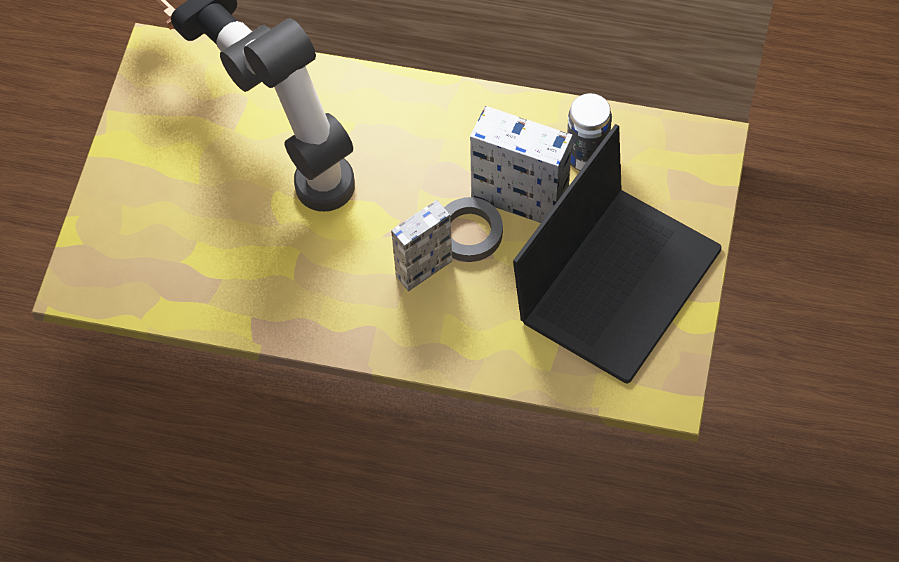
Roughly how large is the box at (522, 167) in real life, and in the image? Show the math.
Actual size ≈ 18.0 cm
Endpoints: (470, 150), (569, 183)
Apparent size = √((569 - 470)² + (183 - 150)²) = 104 px
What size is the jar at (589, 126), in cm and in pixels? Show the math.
Actual size ≈ 11.3 cm
Endpoints: (589, 93), (589, 157)
Apparent size = 157 - 93 = 64 px
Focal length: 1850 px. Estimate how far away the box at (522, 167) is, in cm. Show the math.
Distance from the camera = focal length · actual size / apparent size = 1850 · 18.0 / 104 = 320.2 cm
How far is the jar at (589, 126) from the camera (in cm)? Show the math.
Distance from the camera = focal length · actual size / apparent size = 1850 · 11.3 / 64 = 326.6 cm
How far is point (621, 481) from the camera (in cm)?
372.7
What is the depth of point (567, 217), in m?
3.050
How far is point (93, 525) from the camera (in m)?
3.707
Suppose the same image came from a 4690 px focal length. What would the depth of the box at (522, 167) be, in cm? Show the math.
Distance from the camera = focal length · actual size / apparent size = 4690 · 18.0 / 104 = 811.7 cm
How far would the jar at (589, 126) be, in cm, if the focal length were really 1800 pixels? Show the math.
Distance from the camera = focal length · actual size / apparent size = 1800 · 11.3 / 64 = 317.8 cm
